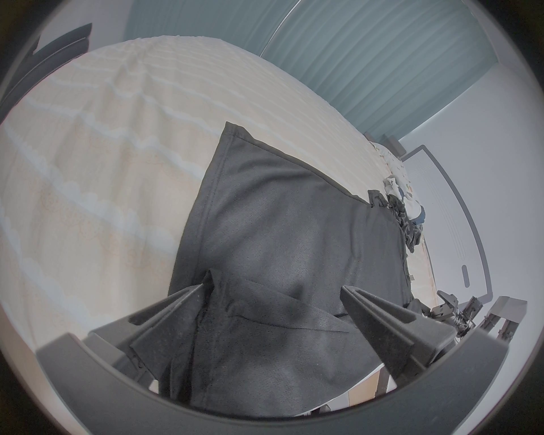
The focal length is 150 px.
The surface at x=261, y=193 is how far from the camera?

15.8 cm.

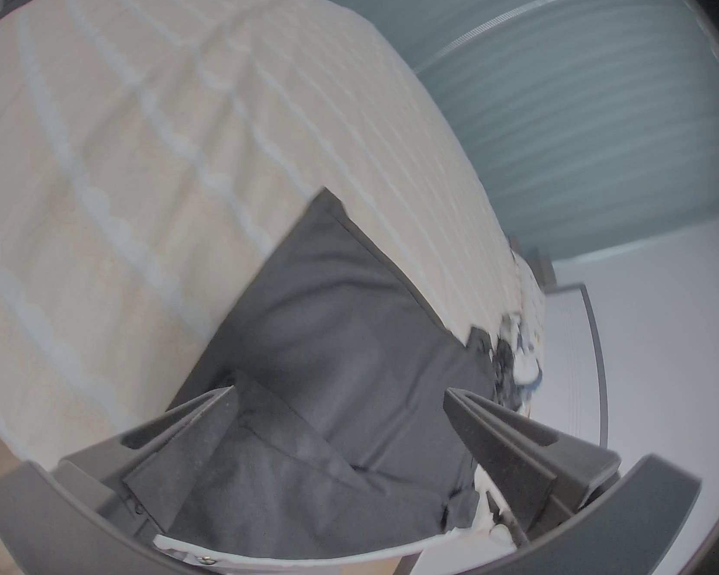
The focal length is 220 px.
The surface at x=162, y=237 is how far from the camera?

11.0 cm.

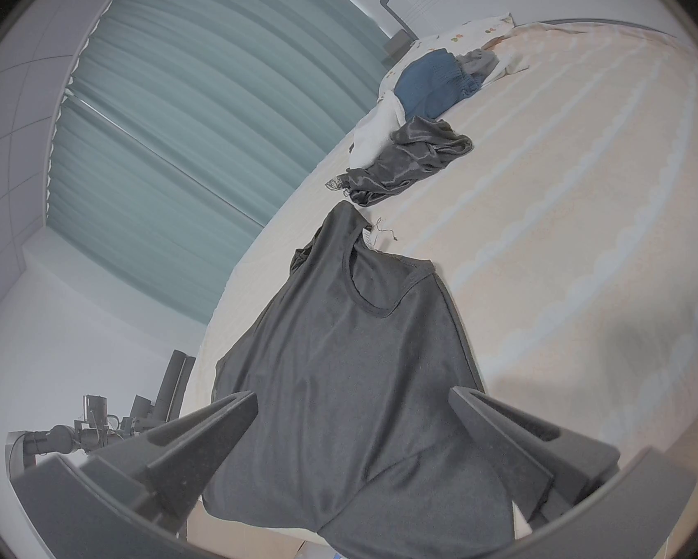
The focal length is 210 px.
The surface at x=296, y=366 is how far from the camera?

27.1 cm.

